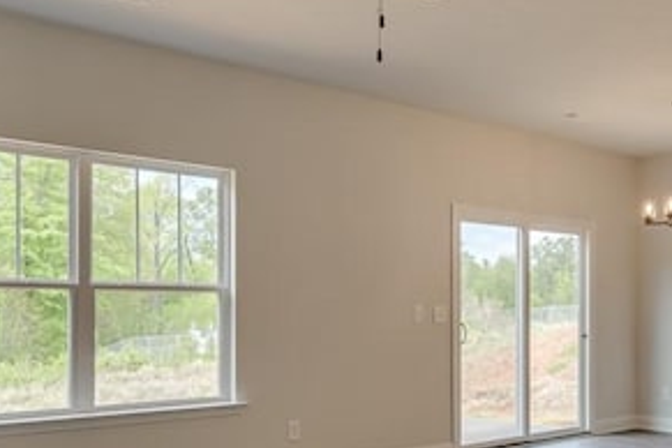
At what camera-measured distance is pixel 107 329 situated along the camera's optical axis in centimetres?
516

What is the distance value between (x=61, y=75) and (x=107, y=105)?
0.94 ft

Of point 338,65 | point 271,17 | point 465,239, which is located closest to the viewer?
point 271,17

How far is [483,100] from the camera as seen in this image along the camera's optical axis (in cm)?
633

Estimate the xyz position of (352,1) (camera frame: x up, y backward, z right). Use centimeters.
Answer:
(114, -440, 10)

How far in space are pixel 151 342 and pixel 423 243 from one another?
2305mm

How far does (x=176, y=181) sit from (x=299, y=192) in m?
0.85

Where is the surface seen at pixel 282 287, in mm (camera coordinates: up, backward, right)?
(-443, -5786, -345)

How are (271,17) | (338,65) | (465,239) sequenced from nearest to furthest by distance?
(271,17), (338,65), (465,239)

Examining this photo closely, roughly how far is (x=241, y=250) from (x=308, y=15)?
1694mm

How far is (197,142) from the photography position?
5.52m

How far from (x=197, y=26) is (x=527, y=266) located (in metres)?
3.72

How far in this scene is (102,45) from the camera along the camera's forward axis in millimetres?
5229

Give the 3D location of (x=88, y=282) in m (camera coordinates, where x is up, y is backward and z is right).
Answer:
(-0.35, -5.07, -1.40)

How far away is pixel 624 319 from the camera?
799 cm

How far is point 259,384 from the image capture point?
561cm

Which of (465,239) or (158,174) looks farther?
(465,239)

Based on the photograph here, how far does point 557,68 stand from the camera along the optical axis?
538 cm

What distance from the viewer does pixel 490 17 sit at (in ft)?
14.8

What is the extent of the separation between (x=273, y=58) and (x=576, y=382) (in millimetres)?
4256

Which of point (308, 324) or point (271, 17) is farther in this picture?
point (308, 324)

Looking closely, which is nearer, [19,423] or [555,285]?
[19,423]

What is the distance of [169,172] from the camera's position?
5491mm
